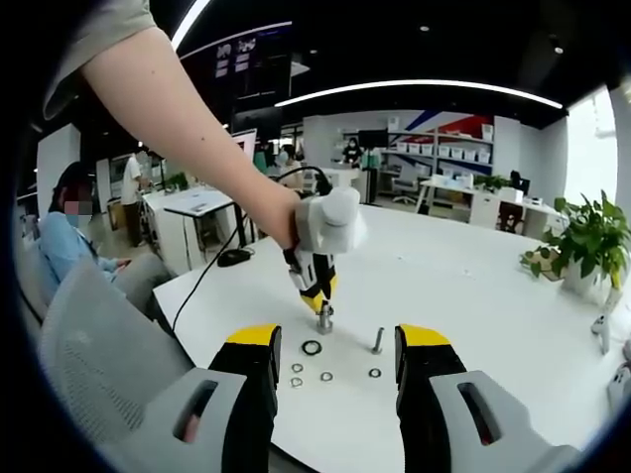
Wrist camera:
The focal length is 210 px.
Depth estimate for the surface at (277, 279), please. Round it.
Approx. 54cm.
Depth estimate for the surface at (306, 140), please. Round it.
Approx. 637cm.
Depth estimate for the surface at (400, 314), please. Round it.
Approx. 39cm.
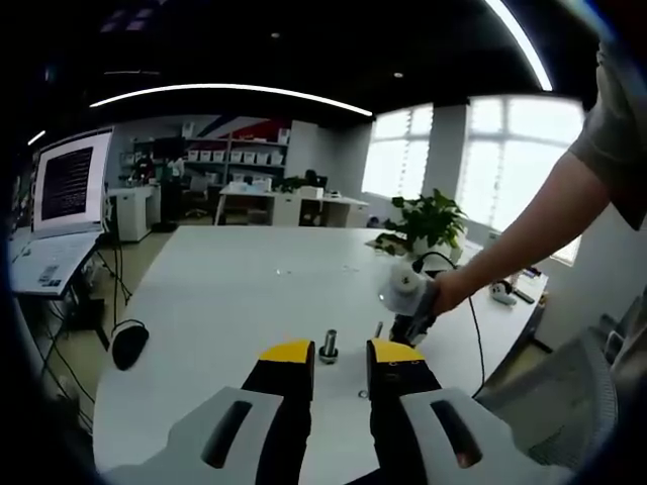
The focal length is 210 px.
Depth estimate for the surface at (435, 236), please. Round it.
Approx. 94cm.
Depth estimate for the surface at (477, 168), please. Round it.
Approx. 220cm.
Depth estimate for the surface at (467, 255), please. Round it.
Approx. 133cm.
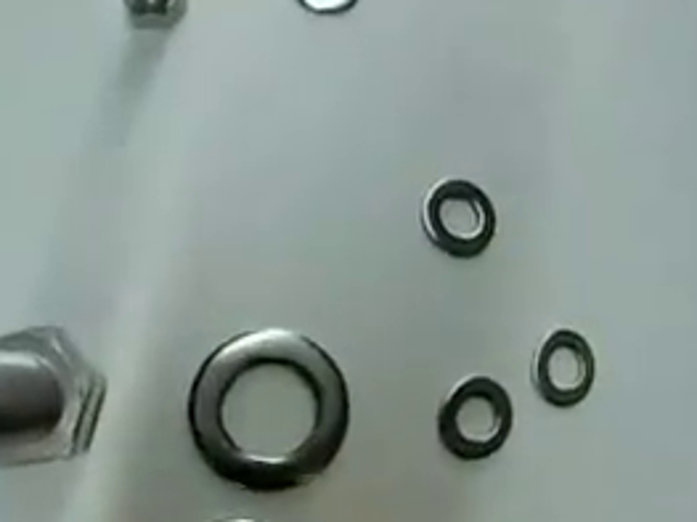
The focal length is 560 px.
Depth estimate for the surface at (263, 123), please. Round it.
Approx. 14cm.
Depth estimate for the surface at (465, 11), please. Round it.
Approx. 16cm.
Depth estimate for the surface at (650, 308), please. Round it.
Approx. 15cm.
